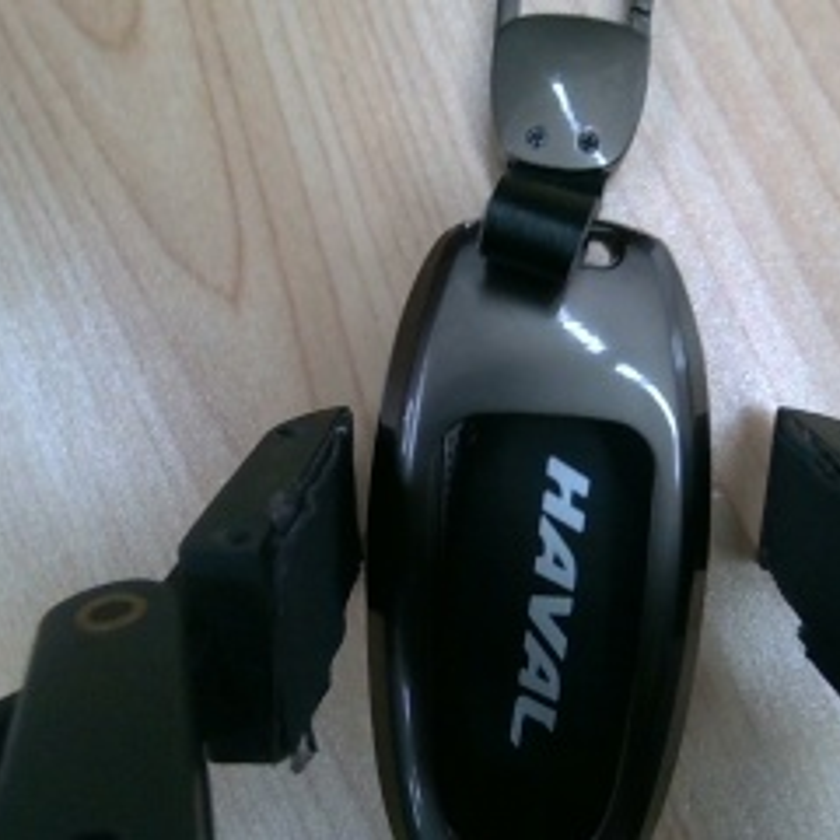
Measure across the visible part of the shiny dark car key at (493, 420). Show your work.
Real size ≈ 3.4 cm
Edge pixels: (379, 420), (705, 420)
Size in the image = 705 - 379 = 326 px
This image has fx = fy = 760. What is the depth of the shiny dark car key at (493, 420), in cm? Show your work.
Distance = focal length * real size / size in the image = 760 * 3.4 / 326 = 7.9 cm
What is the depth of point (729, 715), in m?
0.107
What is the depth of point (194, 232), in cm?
10.8
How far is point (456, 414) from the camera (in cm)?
7.8
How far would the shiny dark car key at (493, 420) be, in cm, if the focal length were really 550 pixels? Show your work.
Distance = focal length * real size / size in the image = 550 * 3.4 / 326 = 5.7 cm
